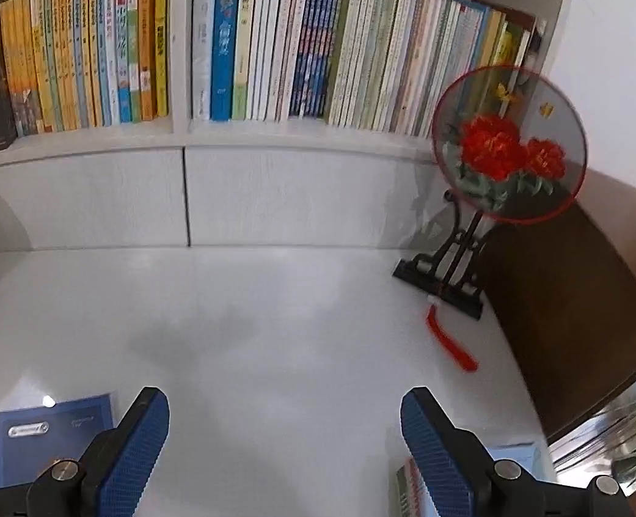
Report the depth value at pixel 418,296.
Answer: Looks like 57.0 cm.
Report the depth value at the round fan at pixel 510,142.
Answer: Looks like 40.6 cm.
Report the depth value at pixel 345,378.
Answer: Looks like 44.5 cm.
